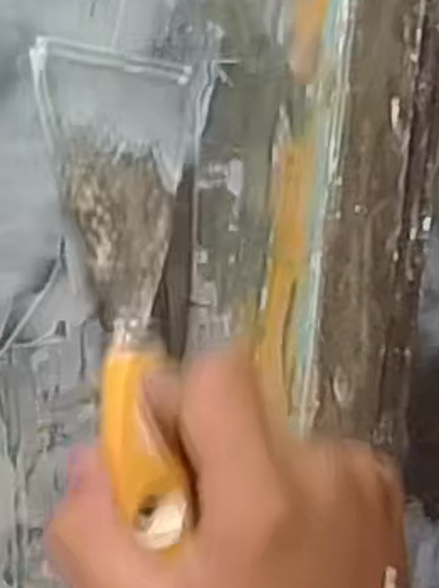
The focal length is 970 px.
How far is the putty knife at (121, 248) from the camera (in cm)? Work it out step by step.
Edge pixels: (82, 44), (175, 545)
Physical size parallel to the image plane: about 16.5 cm
Size in pixels = sqrt((175 - 82)^2 + (545 - 44)^2) = 510 px
Distance = focal length * physical size / size in pixels = 970 * 16.5 / 510 = 31.4 cm
